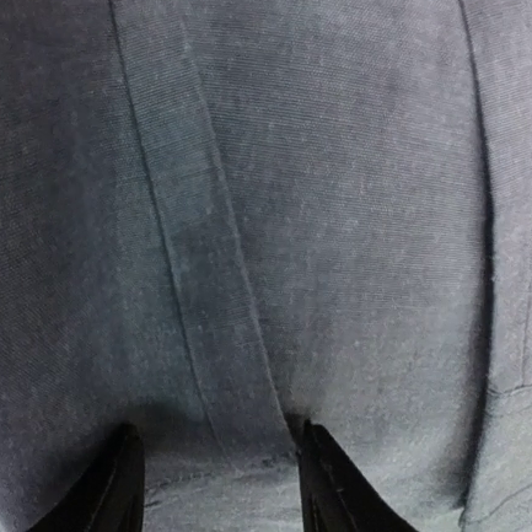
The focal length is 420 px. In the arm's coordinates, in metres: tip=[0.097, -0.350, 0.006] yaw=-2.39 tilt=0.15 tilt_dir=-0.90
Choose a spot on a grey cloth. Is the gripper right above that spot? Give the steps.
Grey cloth: pixel (220, 191)
Going straight down, the gripper lands at: (222, 443)
Offset right in the picture ≈ -0.001 m
Offset up in the picture ≈ 0.062 m
Picture right, in the arm's axes = (cos(yaw), sin(yaw)) = (cos(-2.39), sin(-2.39)) = (-0.731, -0.683)
Picture up, in the arm's axes = (-sin(yaw), cos(yaw)) = (0.683, -0.731)
Move = offset right · picture right + offset up · picture up = -0.001 · (-0.731, -0.683) + 0.062 · (0.683, -0.731) = (0.043, -0.045) m
New position = tip + move = (0.097, -0.350) + (0.043, -0.045) = (0.140, -0.395) m
Distance to move = √(0.043² + (-0.045)²) = 0.062 m
Lined up (within 0.02 m)? 0.062 ≥ 0.02, so no
